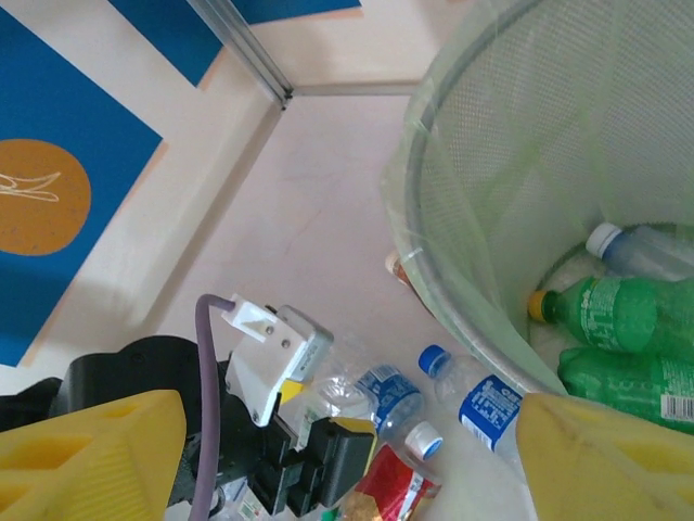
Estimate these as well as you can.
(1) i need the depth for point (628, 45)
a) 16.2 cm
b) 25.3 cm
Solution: b
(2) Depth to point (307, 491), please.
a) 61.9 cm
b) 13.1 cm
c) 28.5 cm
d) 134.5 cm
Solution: c
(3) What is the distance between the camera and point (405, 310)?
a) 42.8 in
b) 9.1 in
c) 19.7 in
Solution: c
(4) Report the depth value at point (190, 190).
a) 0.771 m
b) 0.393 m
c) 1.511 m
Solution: a
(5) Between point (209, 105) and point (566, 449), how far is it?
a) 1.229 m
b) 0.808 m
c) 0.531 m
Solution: b
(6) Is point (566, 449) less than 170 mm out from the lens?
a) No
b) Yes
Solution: b
